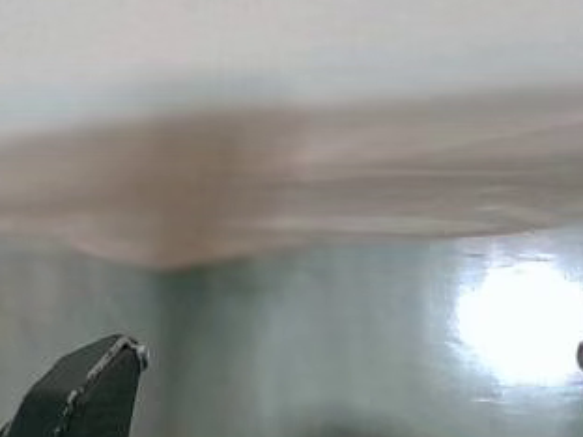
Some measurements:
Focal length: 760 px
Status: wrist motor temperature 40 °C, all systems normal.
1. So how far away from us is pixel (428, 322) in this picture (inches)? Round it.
25 inches
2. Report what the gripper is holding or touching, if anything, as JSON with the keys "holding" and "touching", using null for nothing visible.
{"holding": null, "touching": null}
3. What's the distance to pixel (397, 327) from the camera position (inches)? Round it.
26 inches
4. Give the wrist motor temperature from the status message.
40 °C
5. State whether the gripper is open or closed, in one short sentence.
The gripper appears to be open.
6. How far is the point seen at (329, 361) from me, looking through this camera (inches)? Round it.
26 inches
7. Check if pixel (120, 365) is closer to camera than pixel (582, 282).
yes
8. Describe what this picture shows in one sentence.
A blurry close view shows a glossy grey-green surface with a bright glare on the right, a brownish band across the middle, a pale area above, and a dark gripper finger at the lower left.
